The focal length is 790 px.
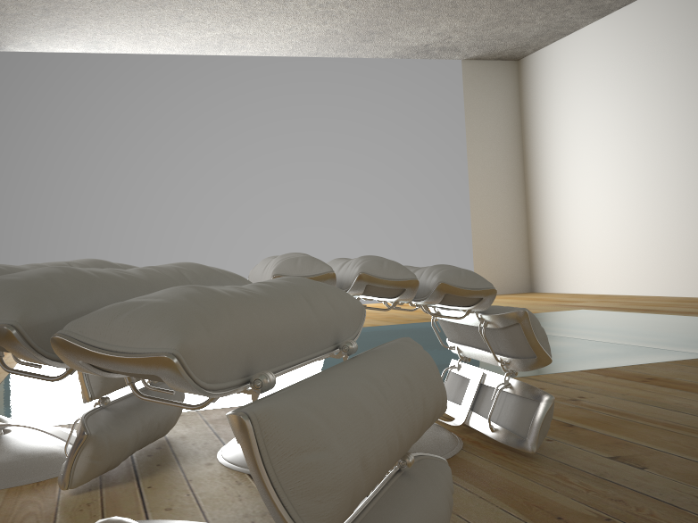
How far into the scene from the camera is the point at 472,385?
1858 mm

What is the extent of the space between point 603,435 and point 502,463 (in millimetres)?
324

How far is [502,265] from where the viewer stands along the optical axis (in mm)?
8324

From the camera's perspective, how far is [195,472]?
1612mm

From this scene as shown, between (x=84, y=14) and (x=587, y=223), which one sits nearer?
(x=84, y=14)

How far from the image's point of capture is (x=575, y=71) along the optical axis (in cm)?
750

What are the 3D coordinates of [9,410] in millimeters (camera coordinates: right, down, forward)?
(-1094, 479, 2507)

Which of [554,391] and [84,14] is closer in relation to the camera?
[554,391]

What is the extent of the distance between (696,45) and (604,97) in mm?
1128

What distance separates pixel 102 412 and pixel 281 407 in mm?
1062

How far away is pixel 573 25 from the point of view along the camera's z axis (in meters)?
7.25

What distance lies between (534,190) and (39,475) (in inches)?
285

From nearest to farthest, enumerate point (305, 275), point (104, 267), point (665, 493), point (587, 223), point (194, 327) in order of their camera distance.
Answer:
point (194, 327) → point (104, 267) → point (665, 493) → point (305, 275) → point (587, 223)

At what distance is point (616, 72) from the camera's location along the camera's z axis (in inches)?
273

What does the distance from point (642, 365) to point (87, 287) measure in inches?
94.3

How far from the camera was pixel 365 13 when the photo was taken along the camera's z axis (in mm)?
6493

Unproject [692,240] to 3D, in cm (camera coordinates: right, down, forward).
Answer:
(263, -16, 620)

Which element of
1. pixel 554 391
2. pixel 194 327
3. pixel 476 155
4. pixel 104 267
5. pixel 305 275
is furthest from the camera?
pixel 476 155

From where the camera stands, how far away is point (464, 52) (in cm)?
793

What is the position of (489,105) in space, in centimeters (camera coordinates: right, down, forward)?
(146, -163, 832)

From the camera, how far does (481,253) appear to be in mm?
8254

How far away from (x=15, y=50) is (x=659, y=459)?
22.1 ft

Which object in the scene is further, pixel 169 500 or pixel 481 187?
pixel 481 187
